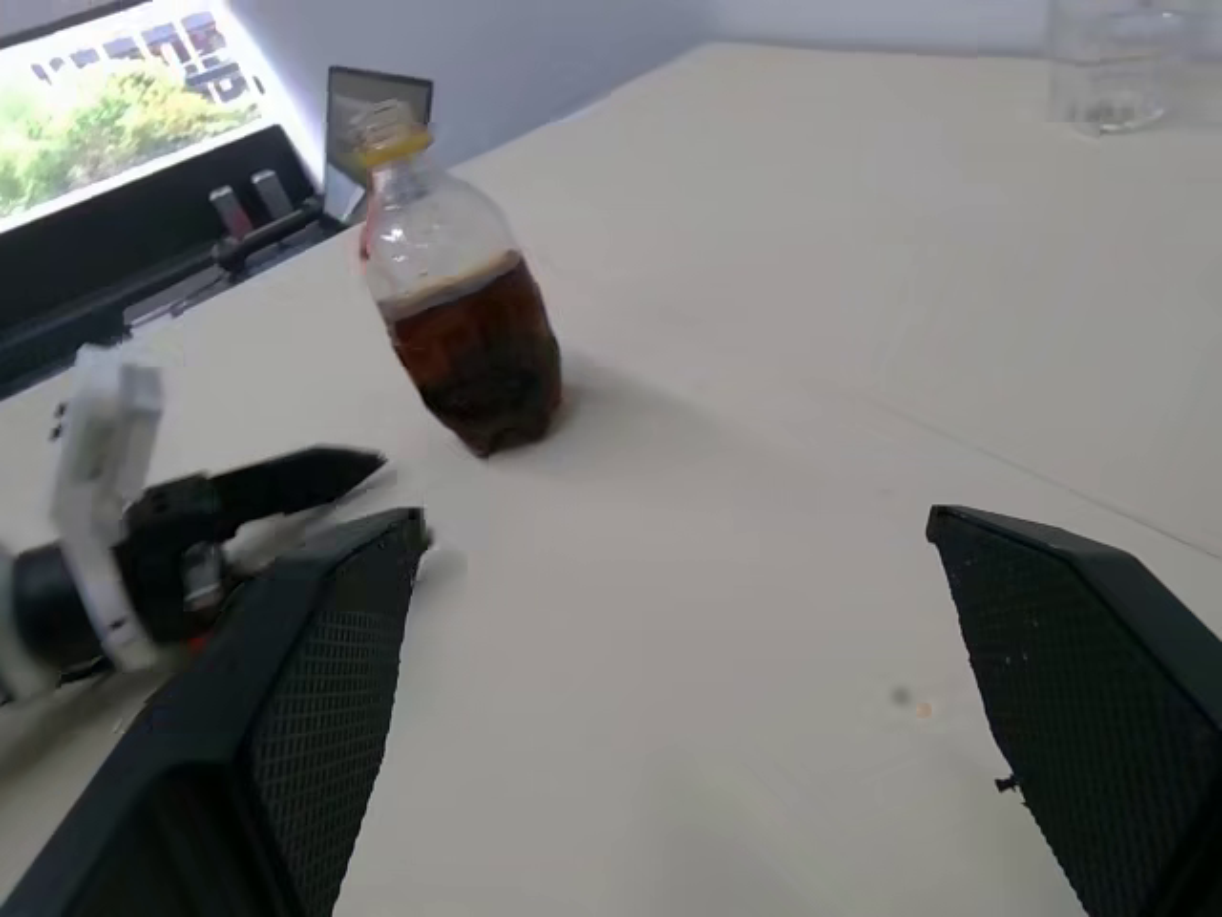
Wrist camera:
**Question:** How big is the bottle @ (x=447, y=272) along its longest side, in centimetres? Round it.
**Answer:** It comes to about 16 cm.

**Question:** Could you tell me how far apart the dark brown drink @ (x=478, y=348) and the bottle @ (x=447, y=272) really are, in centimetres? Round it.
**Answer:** approx 4 cm

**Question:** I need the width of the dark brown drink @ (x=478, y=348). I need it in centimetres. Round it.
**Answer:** I'd say 7 cm.

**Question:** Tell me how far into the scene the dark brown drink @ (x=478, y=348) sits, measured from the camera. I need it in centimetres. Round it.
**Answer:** About 33 cm.

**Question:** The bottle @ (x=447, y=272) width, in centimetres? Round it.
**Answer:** Maybe 6 cm.

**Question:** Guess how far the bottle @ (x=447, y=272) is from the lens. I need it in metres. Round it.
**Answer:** The depth is 0.31 m.

